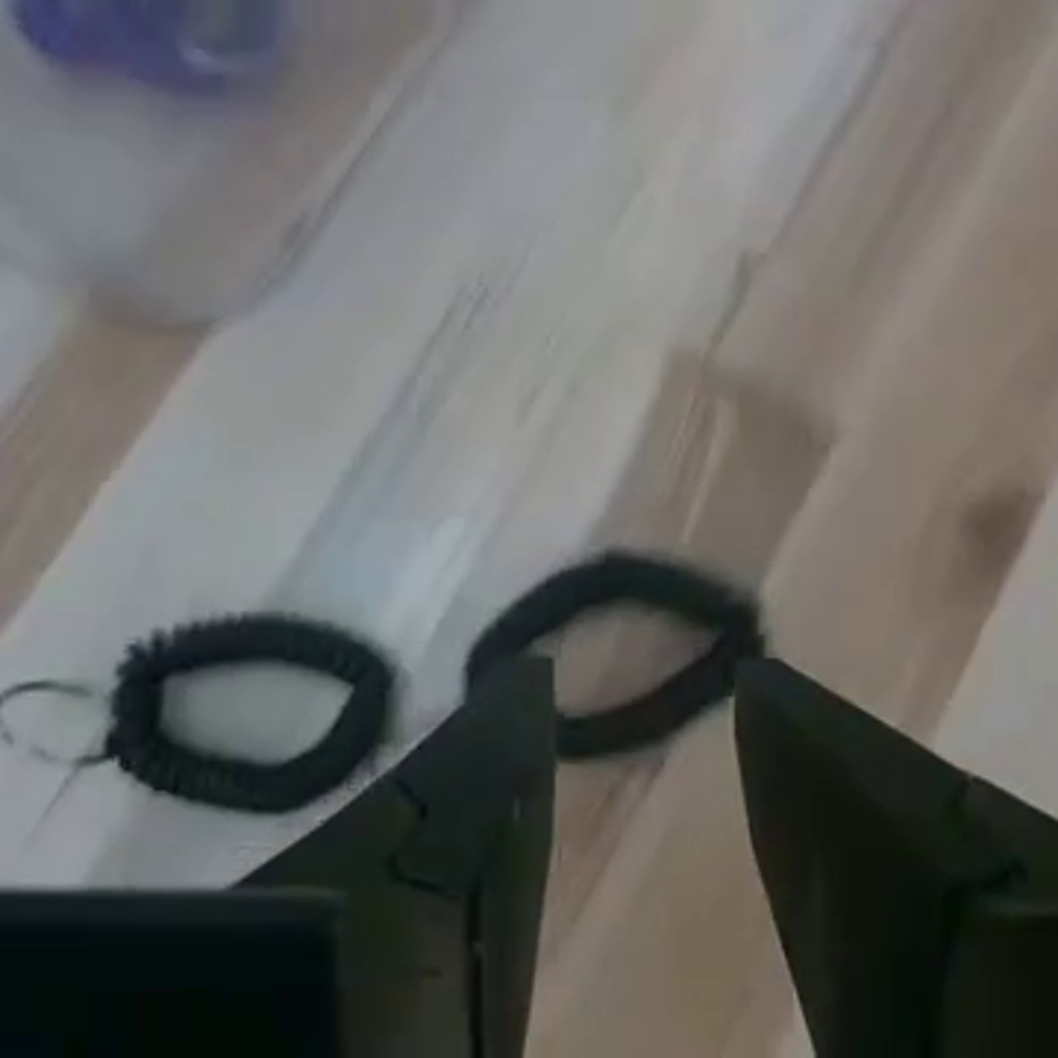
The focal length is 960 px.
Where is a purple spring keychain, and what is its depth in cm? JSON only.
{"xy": [195, 45], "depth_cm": 22.5}
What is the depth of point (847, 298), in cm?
21.5
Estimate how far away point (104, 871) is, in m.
0.19
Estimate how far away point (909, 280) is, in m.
0.22
